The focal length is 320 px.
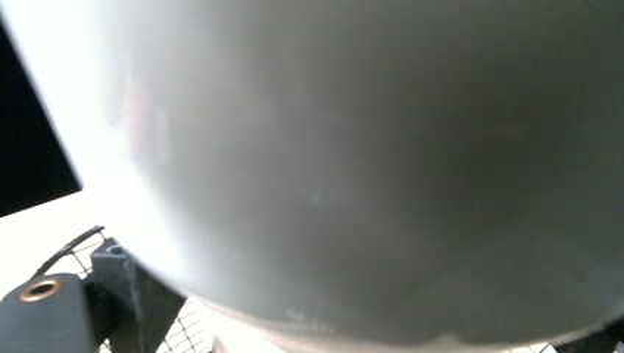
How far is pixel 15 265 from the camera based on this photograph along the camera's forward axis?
0.321 metres

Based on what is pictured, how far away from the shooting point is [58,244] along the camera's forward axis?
34.2 cm

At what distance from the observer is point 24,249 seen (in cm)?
33.5

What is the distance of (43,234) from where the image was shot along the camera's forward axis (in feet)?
1.150

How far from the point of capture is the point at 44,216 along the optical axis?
0.370 meters

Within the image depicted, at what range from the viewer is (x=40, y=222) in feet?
1.191

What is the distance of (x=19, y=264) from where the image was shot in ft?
1.055

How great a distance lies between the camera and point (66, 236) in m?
0.352
